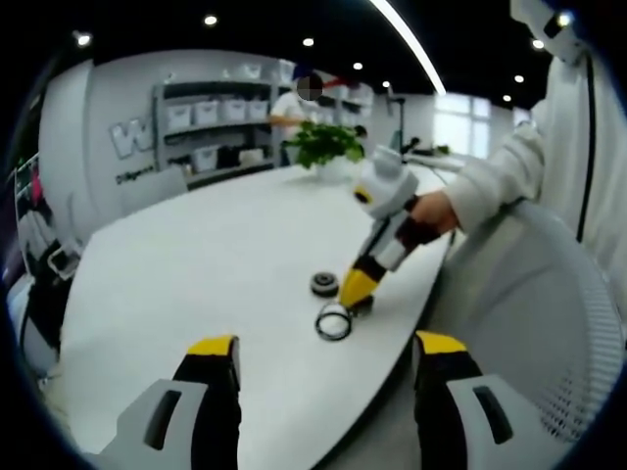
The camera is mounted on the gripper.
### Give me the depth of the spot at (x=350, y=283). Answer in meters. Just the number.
0.235

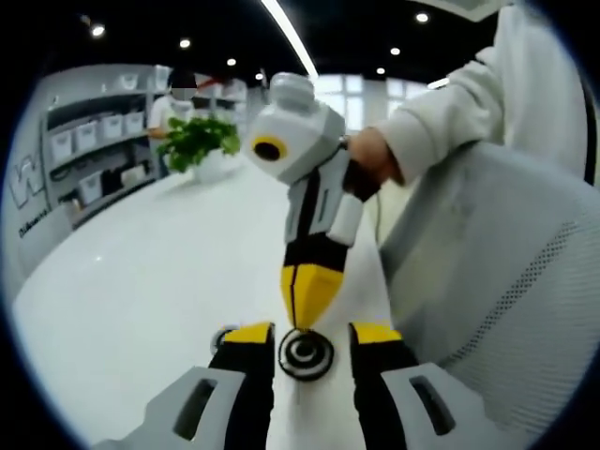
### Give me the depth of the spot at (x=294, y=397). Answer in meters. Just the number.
0.114

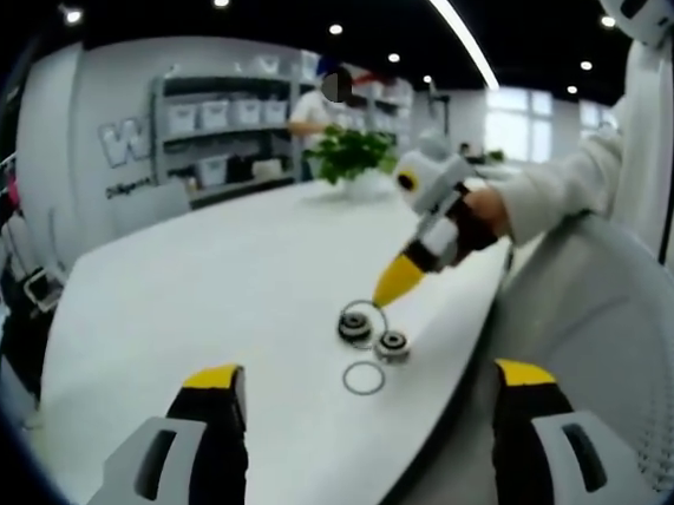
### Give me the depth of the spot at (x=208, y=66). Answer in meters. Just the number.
2.000

